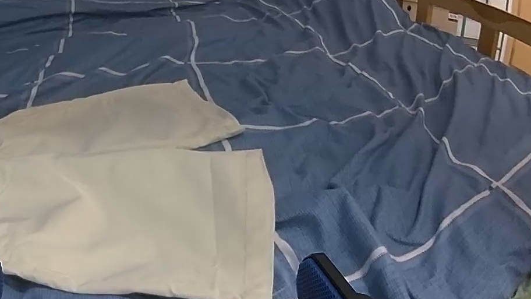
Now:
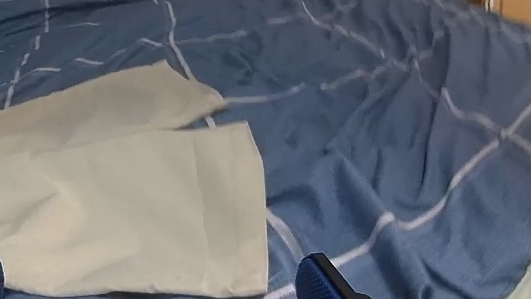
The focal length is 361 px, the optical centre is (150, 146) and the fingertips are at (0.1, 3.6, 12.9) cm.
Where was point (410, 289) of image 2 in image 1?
out of view
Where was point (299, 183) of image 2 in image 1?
[305, 212]
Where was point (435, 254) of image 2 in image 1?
[419, 286]
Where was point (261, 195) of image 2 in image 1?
[270, 218]
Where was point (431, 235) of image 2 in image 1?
[418, 268]
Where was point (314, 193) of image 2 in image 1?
[318, 221]
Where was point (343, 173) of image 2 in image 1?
[345, 207]
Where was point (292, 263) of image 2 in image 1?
[294, 280]
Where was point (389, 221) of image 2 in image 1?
[382, 253]
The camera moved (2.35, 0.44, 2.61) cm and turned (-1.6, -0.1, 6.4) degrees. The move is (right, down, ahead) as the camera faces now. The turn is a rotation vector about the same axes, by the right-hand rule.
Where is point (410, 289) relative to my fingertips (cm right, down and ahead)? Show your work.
Match in image 1: out of view, so can't triangulate
Depth ≈ 15.7 cm
Right of the camera ≈ 15.2 cm
Down from the camera ≈ 8.4 cm
From the fingertips = (right, down, depth) - fingertips = (15.2, 8.4, 15.7) - (0.1, 3.6, 12.9) = (15.1, 4.8, 2.8) cm
Is that point where the fingertips would close? no
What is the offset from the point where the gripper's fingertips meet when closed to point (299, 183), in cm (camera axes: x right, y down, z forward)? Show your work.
Match in image 1: (305, 212)
Lens distortion: too large to triangulate
Depth ≈ 25.2 cm
Right of the camera ≈ 11.2 cm
Down from the camera ≈ 2.8 cm
From the fingertips = (right, down, depth) - fingertips = (11.2, 2.8, 25.2) - (0.1, 3.6, 12.9) = (11.1, -0.8, 12.3) cm
Is that point where the fingertips would close? no
